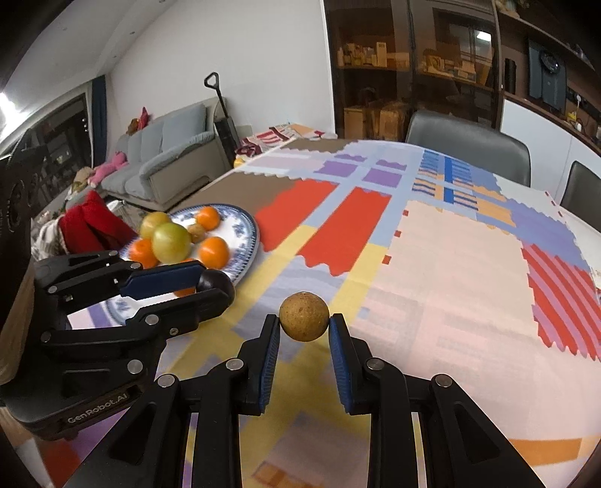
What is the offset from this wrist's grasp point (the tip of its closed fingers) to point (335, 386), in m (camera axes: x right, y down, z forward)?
(0.021, 0.053, 0.016)

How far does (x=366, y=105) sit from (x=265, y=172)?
3.235ft

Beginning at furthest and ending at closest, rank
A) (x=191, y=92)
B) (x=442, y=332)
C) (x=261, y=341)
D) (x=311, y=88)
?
(x=191, y=92) > (x=311, y=88) > (x=442, y=332) > (x=261, y=341)

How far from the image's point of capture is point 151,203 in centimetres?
162.8

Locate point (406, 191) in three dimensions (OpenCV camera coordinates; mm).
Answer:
(161, -106, 329)

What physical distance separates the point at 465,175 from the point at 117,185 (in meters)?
3.007

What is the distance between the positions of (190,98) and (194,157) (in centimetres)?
86.6

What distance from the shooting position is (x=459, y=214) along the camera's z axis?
278mm

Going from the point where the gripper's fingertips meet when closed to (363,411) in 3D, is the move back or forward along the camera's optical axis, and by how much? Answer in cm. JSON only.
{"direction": "back", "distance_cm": 6.3}

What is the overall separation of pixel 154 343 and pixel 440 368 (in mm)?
186

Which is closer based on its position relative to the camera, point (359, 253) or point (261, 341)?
point (261, 341)

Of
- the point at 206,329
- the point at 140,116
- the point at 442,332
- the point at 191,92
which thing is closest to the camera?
the point at 442,332

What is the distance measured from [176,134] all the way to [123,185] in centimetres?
79.7

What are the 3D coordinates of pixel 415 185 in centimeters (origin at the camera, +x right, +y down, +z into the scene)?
(18.6, -12.3, 34.4)

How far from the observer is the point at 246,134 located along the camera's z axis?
1.790m

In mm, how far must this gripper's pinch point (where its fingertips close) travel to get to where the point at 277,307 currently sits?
75

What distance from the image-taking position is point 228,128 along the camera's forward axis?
1577mm

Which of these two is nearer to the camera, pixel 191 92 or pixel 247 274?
pixel 247 274

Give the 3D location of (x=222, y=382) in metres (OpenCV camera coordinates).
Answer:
(-0.028, 0.042, 0.067)

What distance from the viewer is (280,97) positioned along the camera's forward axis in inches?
55.62

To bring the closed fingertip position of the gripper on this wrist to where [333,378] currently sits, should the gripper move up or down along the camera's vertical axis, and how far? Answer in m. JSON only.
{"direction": "down", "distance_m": 0.049}

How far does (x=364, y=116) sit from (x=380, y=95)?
6.18 inches

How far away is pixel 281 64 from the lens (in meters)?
1.206

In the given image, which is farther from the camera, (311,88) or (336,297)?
(311,88)

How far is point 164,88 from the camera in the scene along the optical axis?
5.832ft

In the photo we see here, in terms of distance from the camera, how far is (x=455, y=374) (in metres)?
0.134

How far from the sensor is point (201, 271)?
0.458 ft
